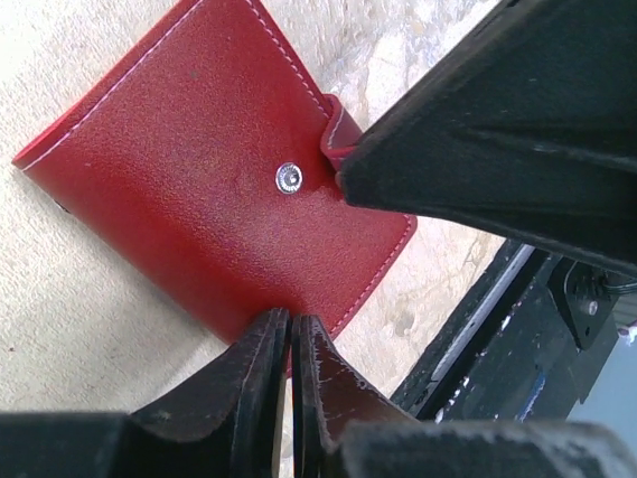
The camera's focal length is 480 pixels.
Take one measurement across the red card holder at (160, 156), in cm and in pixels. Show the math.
True size ≈ 10.3 cm
Edge pixels: (120, 62), (356, 310)
Size in the image = √((356 - 120)² + (310 - 62)²) = 342 px
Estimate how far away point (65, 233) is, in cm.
13.3
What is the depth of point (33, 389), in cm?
13.3
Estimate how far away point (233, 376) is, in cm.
9.2
